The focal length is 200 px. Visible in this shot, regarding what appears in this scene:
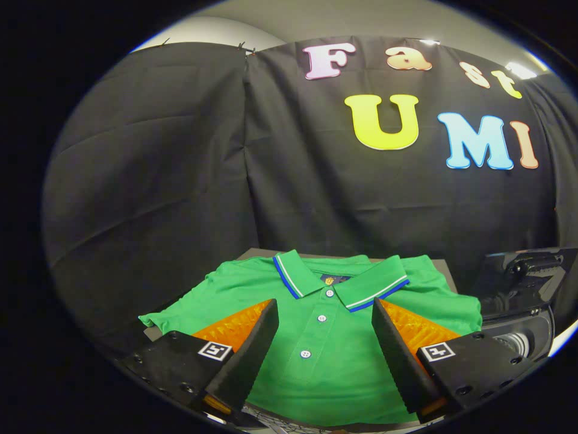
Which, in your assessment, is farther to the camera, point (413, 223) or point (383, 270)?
point (413, 223)

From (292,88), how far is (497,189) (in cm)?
110.5

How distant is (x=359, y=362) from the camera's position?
0.113 meters

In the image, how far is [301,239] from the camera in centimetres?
91.4

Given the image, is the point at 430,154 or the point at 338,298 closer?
the point at 338,298

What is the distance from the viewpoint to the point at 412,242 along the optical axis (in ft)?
2.453

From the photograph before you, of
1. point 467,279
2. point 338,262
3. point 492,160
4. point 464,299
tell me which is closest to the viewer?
point 464,299

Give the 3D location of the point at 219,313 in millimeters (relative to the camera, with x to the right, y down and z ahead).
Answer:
(-91, 129, 201)

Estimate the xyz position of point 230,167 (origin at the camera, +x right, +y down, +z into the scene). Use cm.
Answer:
(-25.6, -23.8, 78.9)

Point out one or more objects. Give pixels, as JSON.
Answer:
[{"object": "grey tabletop", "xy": [445, 270]}]

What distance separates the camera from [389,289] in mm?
187

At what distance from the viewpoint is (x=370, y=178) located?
76.7 cm

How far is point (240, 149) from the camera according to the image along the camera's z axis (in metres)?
0.813

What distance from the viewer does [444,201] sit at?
0.651 metres

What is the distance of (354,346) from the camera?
5.19 inches

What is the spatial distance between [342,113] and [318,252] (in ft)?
2.457

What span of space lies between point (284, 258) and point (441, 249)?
808mm

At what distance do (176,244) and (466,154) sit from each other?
125.8cm
